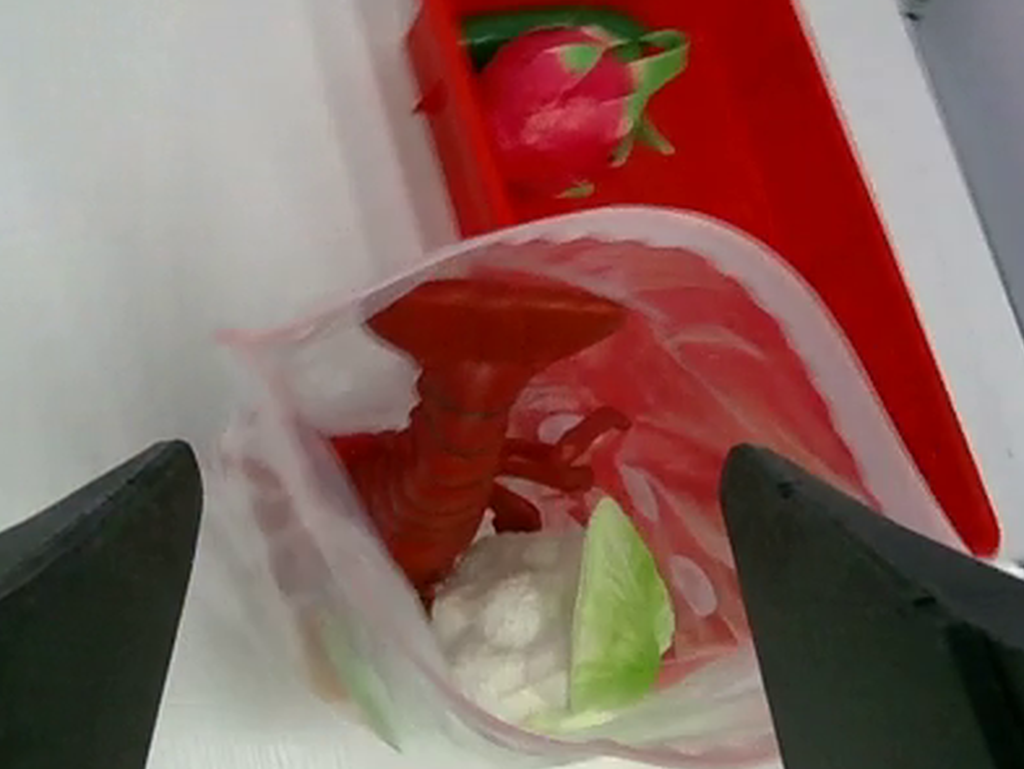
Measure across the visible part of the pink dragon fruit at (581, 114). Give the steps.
Actual size ≈ 9.6 cm
Edges: (581, 29), (581, 194)
Size in pixels = 194 - 29 = 165 px
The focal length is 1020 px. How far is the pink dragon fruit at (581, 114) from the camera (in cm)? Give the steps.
Depth = focal length × actual size / size in pixels = 1020 × 9.6 / 165 = 59.3 cm
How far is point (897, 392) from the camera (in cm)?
67.2
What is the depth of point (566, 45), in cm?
58.2
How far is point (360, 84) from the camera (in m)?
0.635
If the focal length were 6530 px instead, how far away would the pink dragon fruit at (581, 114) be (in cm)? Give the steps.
Depth = focal length × actual size / size in pixels = 6530 × 9.6 / 165 = 379.9 cm
